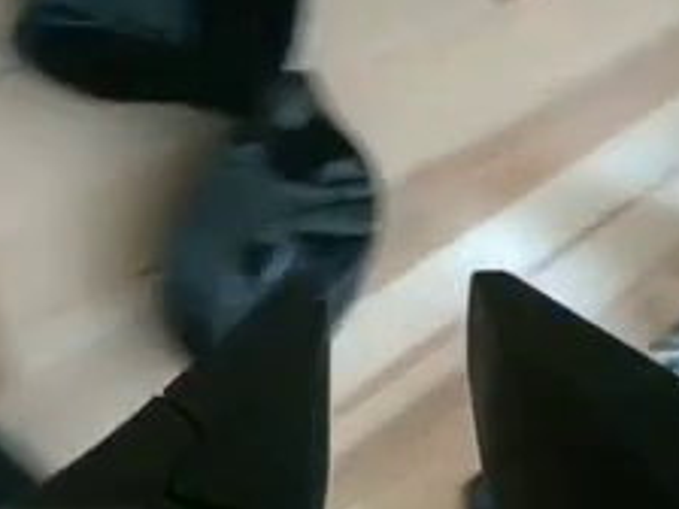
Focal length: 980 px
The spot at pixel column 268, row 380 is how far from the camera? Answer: Around 7.9 cm.
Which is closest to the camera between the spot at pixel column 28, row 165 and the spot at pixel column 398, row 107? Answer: The spot at pixel column 28, row 165.
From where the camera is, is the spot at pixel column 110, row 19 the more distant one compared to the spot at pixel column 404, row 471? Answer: Nope.
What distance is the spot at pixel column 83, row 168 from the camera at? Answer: Around 28.0 cm.
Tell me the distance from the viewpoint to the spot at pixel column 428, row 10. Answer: Around 36.2 cm.
